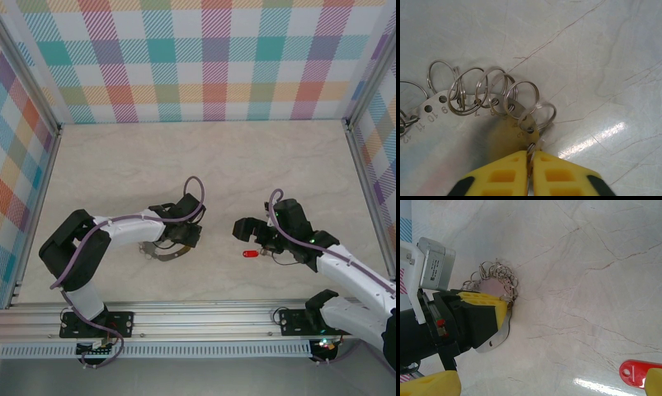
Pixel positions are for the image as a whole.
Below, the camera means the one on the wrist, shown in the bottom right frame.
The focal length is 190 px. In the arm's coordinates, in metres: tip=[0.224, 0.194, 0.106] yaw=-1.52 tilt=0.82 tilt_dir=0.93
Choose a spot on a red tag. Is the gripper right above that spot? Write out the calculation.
Red tag: at (641, 371)
Where the gripper would land: (620, 350)
Error right in the picture: about 0.018 m
Error up in the picture: about -0.016 m
Picture right, in the arm's axes = (cos(yaw), sin(yaw)) = (cos(-1.52), sin(-1.52)) = (0.051, -0.999)
Picture up, in the arm's axes = (-sin(yaw), cos(yaw)) = (0.999, 0.051)
Move = error right * picture right + error up * picture up = 0.018 * (0.051, -0.999) + (-0.016) * (0.999, 0.051) = (-0.015, -0.019) m
New position = tip + move = (0.224, 0.194) + (-0.015, -0.019) = (0.209, 0.175) m
Length of the move = sqrt((-0.015)^2 + (-0.019)^2) = 0.024 m
Lined up (within 0.02 m)? 0.024 >= 0.02, so no
